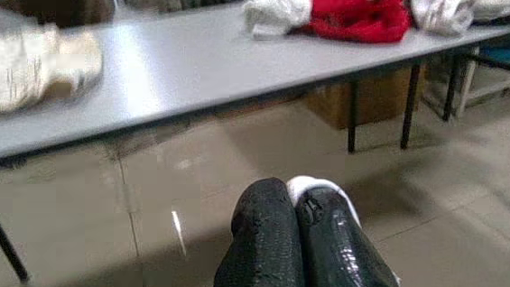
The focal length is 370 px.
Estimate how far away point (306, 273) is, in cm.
6.7
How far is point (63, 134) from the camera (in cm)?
42.6
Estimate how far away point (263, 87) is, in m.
0.506
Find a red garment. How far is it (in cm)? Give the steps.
Pixel: (365, 11)
Edges: (312, 1), (404, 1)
Size in pixels = 404 − 312 = 92 px
Physical size ≈ 16.9 cm
Depth = focal length × physical size / size in pixels = 370 × 16.9 / 92 = 68.0 cm
